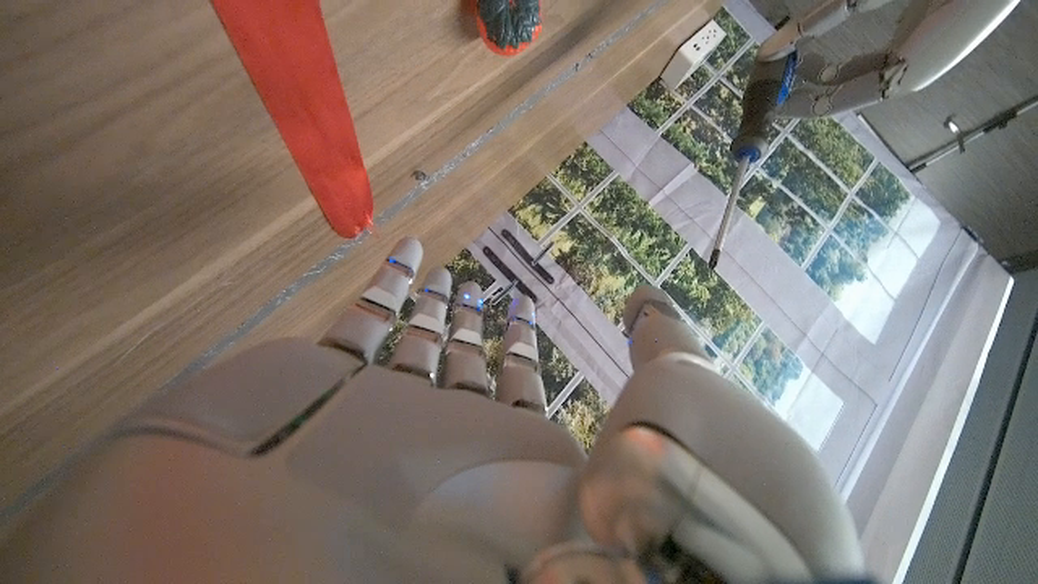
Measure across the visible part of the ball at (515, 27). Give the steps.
Real span ≈ 3.9 cm
Endpoints: (477, 27), (540, 27)
Apparent span = 540 - 477 = 63 px
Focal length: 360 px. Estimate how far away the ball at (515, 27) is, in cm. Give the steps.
Distance = focal length × real span / apparent span = 360 × 3.9 / 63 = 22.3 cm
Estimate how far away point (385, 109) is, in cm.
23.7
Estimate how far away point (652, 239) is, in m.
0.700
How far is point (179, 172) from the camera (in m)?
0.166
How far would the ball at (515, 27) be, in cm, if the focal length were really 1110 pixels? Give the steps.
Distance = focal length × real span / apparent span = 1110 × 3.9 / 63 = 68.7 cm
